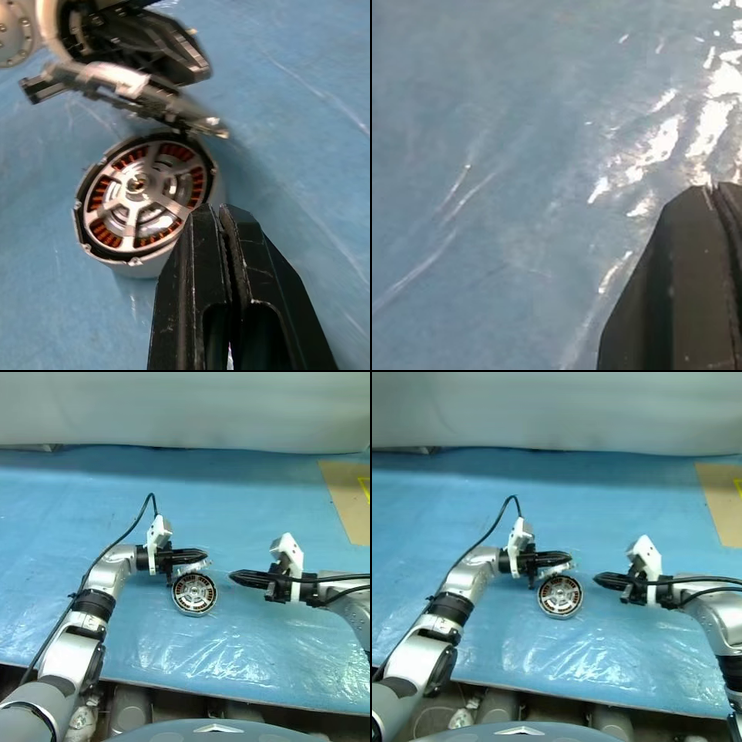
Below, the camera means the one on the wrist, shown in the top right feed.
Operator: Along the viewing direction, how far away is point (511, 110)?
(a) 0.188 m (b) 0.277 m
Robot: b
Operator: Tell me which of point (428, 3) and point (417, 94) sits nearer to the lens.
(a) point (428, 3) (b) point (417, 94)
Robot: b
Operator: In this picture, how far from the camera is point (414, 106)?
(a) 0.268 m (b) 0.510 m
Robot: a
Operator: Who's closer to the camera, point (559, 178) or point (623, 319)?
(a) point (559, 178) (b) point (623, 319)
Robot: b
Operator: How far is point (741, 321) from where the picture was taken?
(a) 0.041 m (b) 0.065 m
Robot: b
Operator: Distance of point (511, 110) relative to point (623, 319)?
(a) 0.211 m (b) 0.325 m
Robot: a
